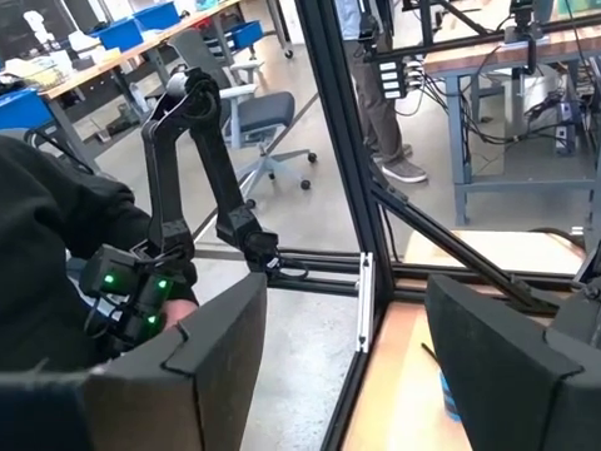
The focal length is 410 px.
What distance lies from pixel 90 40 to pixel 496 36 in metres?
3.317

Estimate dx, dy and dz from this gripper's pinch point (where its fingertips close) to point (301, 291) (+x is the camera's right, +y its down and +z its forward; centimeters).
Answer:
(-1.2, 10.6, 66.3)

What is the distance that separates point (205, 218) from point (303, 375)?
7.555 ft

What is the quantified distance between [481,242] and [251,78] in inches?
109.91

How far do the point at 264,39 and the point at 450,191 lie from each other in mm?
4819

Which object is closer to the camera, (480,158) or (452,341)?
(452,341)

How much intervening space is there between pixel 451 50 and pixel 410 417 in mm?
1581

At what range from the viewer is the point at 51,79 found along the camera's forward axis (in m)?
3.149

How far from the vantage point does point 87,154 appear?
311.0 centimetres

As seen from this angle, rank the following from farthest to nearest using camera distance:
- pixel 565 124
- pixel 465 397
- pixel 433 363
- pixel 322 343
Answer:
pixel 565 124 > pixel 322 343 > pixel 433 363 > pixel 465 397

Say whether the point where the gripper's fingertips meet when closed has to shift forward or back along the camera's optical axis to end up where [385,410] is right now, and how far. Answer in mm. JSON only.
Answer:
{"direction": "forward", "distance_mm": 434}

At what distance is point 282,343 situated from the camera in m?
0.688

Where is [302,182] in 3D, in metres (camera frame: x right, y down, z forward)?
(0.015, -0.297, 2.790)

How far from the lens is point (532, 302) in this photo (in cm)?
57.2

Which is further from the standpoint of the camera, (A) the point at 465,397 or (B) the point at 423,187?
(B) the point at 423,187

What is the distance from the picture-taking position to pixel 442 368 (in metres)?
0.095

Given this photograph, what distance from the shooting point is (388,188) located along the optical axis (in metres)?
0.566

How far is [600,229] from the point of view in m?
0.641

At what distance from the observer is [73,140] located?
3.029 meters

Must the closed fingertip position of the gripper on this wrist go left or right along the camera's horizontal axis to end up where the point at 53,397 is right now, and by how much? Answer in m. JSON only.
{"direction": "left", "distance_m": 0.035}

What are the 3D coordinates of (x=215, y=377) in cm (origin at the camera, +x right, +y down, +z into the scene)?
(-1.4, 2.5, 6.8)

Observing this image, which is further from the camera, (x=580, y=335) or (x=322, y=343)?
(x=322, y=343)

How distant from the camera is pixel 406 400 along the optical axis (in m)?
0.545

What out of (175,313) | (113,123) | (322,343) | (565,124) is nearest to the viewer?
(175,313)

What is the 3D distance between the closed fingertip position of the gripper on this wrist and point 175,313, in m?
0.438

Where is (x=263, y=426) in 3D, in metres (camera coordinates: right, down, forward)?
(-0.052, 0.284, 0.577)

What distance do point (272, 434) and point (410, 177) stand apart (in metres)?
2.060
